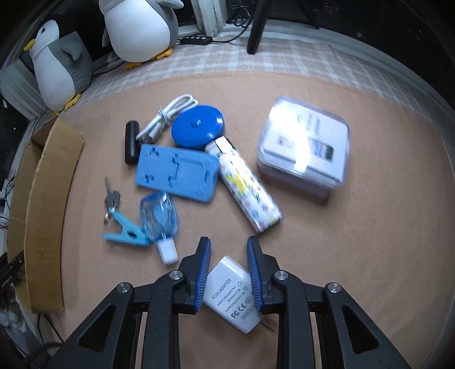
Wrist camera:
### From the viewpoint of someone facing the lens, which side is the black cylinder located at (x=131, y=142) on when compared to the white AC adapter located at (x=233, y=292), right or left?
right

### A tight bounding box around the blue clip located at (x=124, y=231) must grow to also include the white AC adapter located at (x=233, y=292). Which side edge has to be pushed outward, the left or right one?
right

### If this photo were flipped top-to-bottom, on which side would the black cylinder located at (x=131, y=142) appear, right or left?
left

